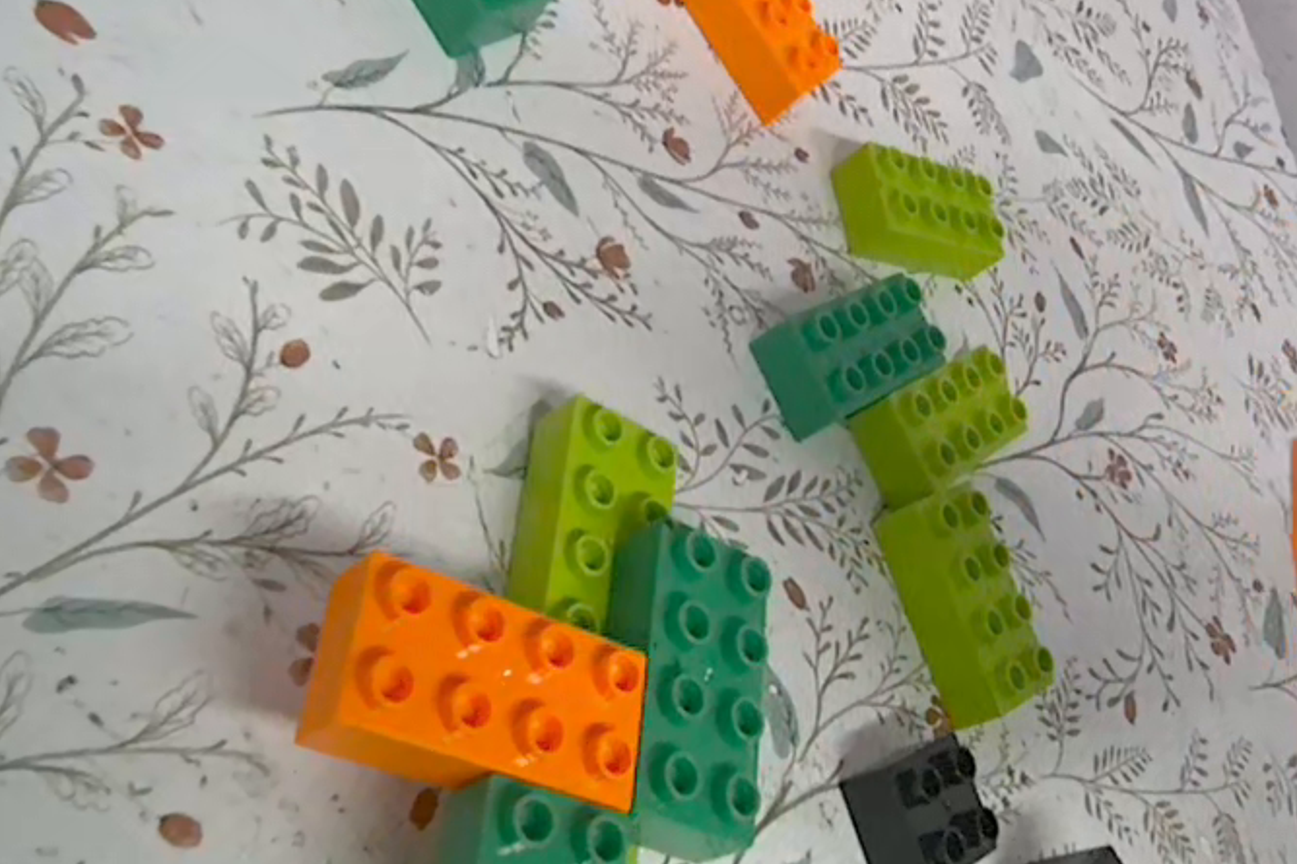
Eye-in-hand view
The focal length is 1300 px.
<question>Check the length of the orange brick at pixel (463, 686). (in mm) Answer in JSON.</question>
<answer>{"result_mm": 66}</answer>
